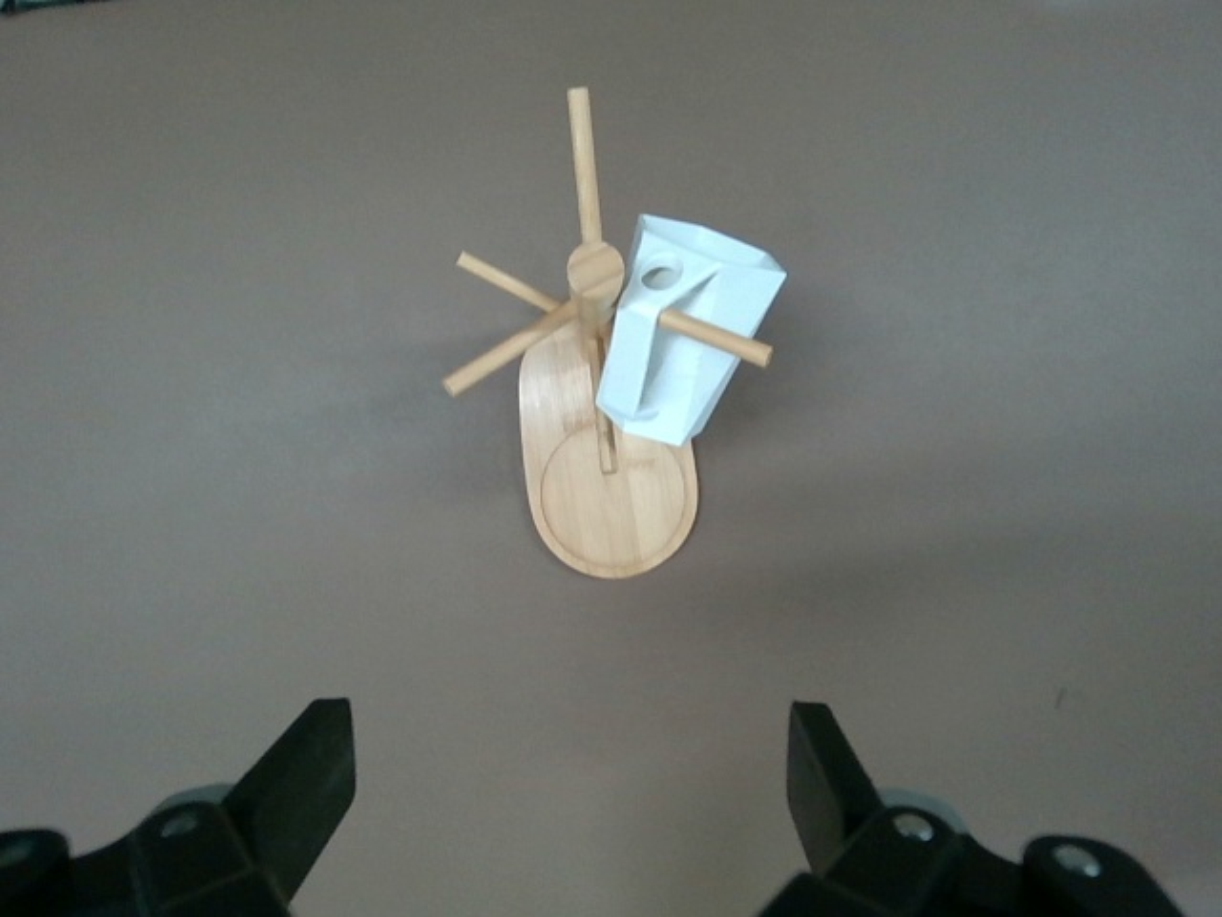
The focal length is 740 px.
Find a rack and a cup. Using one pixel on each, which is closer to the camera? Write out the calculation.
Rack: pixel (611, 512), depth ≈ 60.7 cm
Cup: pixel (680, 362), depth ≈ 37.8 cm
Depths: 37.8 < 60.7
Answer: cup
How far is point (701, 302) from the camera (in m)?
0.356
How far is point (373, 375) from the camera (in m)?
0.607
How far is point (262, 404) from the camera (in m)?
0.605
